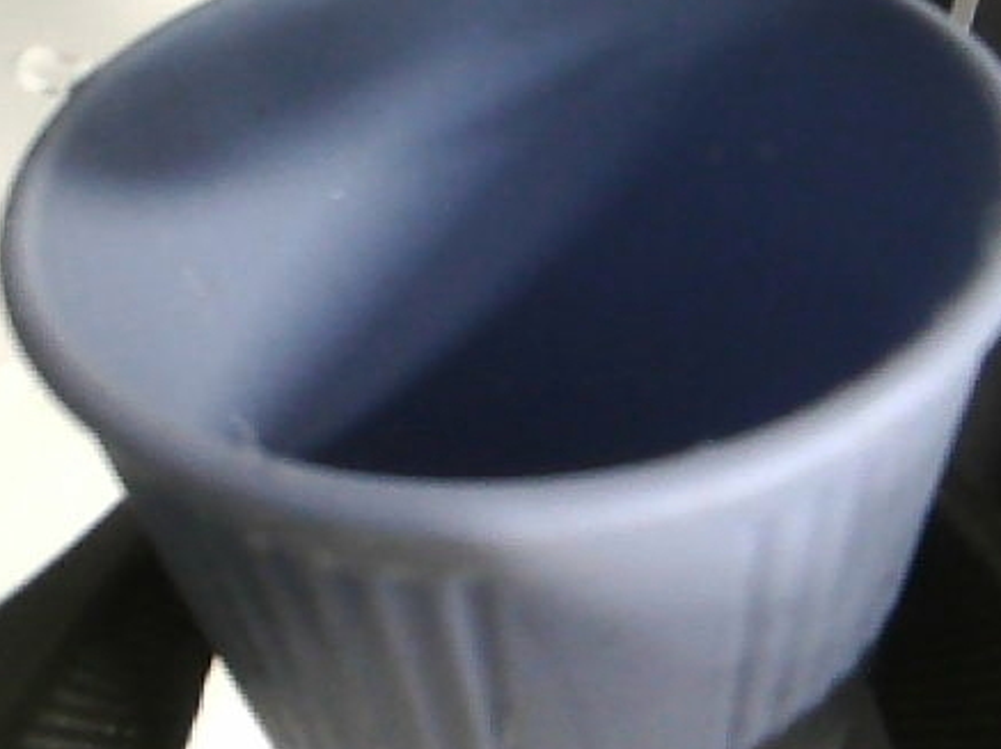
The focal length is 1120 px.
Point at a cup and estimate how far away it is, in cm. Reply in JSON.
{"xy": [518, 301], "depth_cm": 15.3}
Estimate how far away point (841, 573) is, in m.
0.08
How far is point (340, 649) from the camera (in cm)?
7.6
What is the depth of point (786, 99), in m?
0.12
